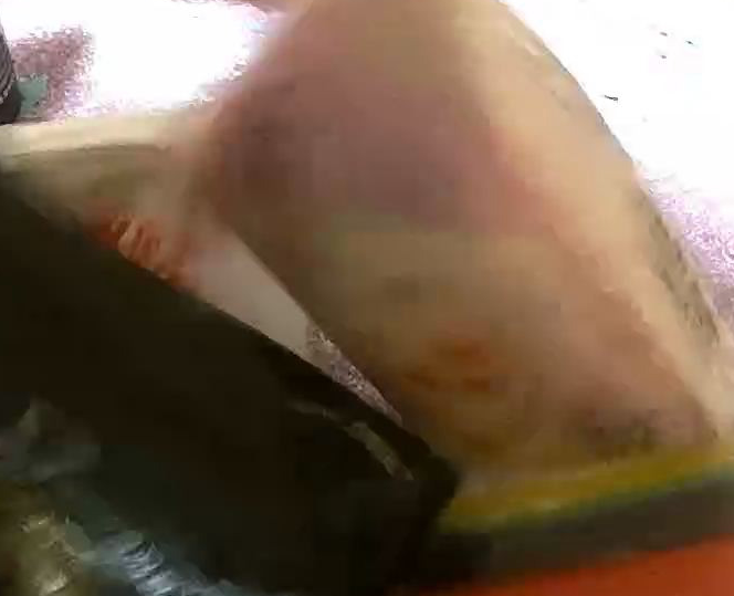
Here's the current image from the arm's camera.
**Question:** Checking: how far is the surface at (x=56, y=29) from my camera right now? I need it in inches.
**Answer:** 8

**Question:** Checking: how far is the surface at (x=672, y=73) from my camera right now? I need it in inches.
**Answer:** 9

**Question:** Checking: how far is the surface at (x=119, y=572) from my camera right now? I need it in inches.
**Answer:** 3

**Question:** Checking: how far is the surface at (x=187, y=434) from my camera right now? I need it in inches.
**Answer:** 3

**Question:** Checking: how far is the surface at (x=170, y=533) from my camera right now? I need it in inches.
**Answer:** 3

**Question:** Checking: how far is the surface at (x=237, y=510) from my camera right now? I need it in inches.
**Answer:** 3

